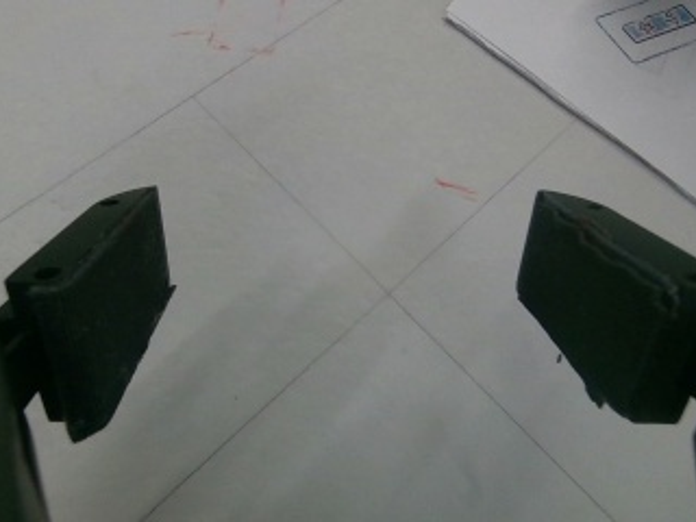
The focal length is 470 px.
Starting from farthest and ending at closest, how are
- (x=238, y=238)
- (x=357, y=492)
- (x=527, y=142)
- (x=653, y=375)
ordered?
(x=527, y=142) > (x=238, y=238) > (x=357, y=492) > (x=653, y=375)

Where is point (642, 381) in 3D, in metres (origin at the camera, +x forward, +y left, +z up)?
(0.072, -0.043, -0.018)

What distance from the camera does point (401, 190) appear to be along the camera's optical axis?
0.15 meters

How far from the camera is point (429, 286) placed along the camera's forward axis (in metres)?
0.14

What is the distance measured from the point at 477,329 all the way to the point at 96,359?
9.9 cm

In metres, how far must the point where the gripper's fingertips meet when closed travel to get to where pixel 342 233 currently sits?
0.03

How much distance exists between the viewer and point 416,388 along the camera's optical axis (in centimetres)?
12.8

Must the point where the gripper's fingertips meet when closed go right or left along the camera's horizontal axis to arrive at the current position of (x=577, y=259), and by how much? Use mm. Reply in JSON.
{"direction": "right", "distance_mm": 41}

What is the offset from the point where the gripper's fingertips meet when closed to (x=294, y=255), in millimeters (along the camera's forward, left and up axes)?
(30, 12, -3)

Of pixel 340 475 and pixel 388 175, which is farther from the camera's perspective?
pixel 388 175

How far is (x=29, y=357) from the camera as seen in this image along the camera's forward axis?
6.7 centimetres

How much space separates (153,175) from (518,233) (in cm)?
11.3

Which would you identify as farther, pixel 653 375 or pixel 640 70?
pixel 640 70

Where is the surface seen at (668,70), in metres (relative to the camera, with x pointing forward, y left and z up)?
(0.174, -0.113, 0.067)

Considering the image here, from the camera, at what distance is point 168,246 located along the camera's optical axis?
0.440 feet

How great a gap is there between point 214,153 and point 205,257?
1.40 inches

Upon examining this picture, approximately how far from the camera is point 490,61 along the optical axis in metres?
0.17

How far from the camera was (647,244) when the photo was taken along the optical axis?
77 millimetres

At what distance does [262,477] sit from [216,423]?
18 millimetres

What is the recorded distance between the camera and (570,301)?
0.08m

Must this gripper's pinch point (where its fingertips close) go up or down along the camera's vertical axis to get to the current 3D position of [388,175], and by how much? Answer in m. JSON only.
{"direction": "up", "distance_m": 0.022}

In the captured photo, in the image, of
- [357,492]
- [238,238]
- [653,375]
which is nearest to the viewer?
[653,375]

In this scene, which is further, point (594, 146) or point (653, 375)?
point (594, 146)

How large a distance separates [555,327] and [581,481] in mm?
60

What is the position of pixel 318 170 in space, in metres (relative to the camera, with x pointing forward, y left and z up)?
(0.148, 0.010, 0.028)

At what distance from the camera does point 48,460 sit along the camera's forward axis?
110mm

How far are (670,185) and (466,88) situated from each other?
2.85 inches
